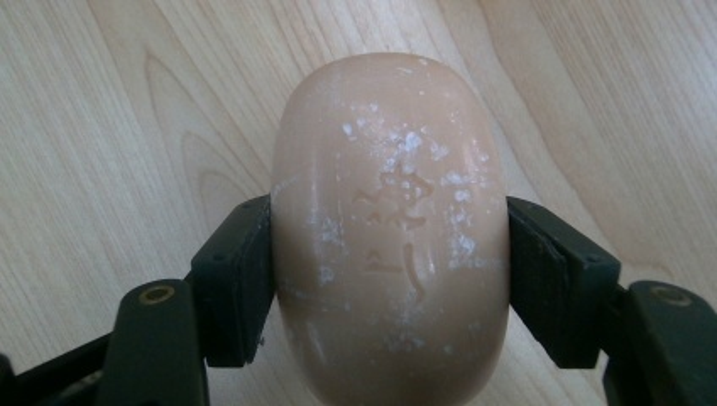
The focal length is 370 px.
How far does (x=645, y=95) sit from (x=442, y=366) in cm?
12.4

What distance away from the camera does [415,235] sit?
0.072 metres

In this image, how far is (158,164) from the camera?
130mm

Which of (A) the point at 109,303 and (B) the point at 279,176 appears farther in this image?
(A) the point at 109,303

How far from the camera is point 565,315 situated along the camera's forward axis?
0.069 meters

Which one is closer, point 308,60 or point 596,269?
point 596,269

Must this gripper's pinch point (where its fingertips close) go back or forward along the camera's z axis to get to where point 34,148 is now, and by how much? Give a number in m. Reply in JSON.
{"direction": "forward", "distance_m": 0.018}

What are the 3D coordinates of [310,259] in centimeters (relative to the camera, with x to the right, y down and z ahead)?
(-1.0, 1.2, 7.5)

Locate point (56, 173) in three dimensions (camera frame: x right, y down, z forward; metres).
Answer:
(-0.108, -0.010, 0.131)

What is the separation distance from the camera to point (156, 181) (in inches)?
5.11

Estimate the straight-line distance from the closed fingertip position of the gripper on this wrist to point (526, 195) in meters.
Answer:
0.054

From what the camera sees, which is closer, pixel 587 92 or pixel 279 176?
pixel 279 176

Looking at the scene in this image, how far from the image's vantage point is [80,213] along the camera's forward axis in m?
0.130

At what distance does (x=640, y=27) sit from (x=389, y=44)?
89 mm

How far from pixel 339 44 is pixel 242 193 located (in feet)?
0.206

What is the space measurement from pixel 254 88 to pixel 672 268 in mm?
160

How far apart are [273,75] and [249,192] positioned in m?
0.042

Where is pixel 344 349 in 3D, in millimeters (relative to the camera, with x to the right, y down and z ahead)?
(-3, 29, 73)

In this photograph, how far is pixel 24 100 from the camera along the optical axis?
0.131 m

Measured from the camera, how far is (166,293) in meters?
0.065

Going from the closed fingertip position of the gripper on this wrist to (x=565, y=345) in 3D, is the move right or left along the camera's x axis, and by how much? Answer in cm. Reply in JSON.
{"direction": "right", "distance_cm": 3.1}

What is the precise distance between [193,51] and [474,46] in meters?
0.100

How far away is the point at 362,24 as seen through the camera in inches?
5.11

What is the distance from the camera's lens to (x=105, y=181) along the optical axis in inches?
5.12

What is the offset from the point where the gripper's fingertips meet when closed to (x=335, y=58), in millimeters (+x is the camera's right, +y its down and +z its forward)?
(-17, -58, 17)
